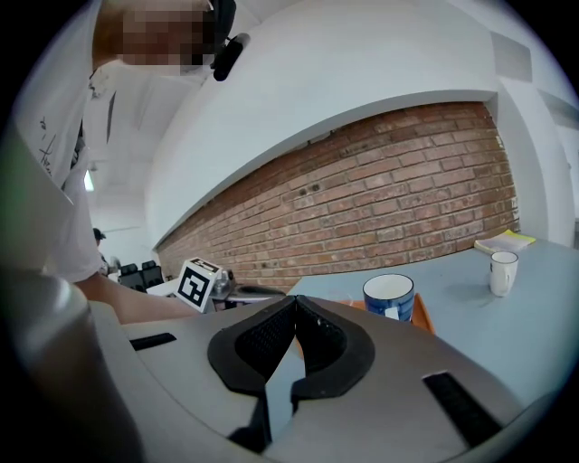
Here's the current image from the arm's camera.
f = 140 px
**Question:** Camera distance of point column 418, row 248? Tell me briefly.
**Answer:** Maybe 46.2 centimeters.

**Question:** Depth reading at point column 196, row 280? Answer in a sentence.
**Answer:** I'd say 18.5 centimeters.

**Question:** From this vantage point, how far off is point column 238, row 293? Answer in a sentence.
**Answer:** The depth is 22.7 centimeters.

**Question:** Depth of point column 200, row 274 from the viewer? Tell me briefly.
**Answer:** Estimated at 18.8 centimeters.

